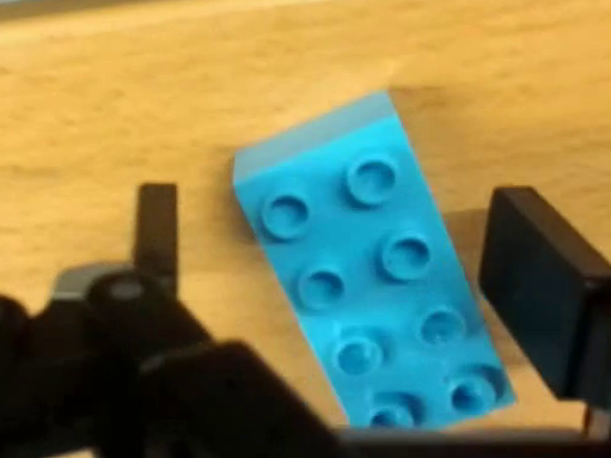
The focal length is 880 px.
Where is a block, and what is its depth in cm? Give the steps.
Position in the image: (335, 196)
Edge pixels: (294, 311), (452, 244)
Span in the image = √((452 - 294)² + (311 - 244)²) = 172 px
True span ≈ 3.2 cm
Depth = focal length · true span / span in the image = 880 · 3.2 / 172 = 16.4 cm
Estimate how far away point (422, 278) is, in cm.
16.4
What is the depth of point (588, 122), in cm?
17.0
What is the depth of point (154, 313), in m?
0.12
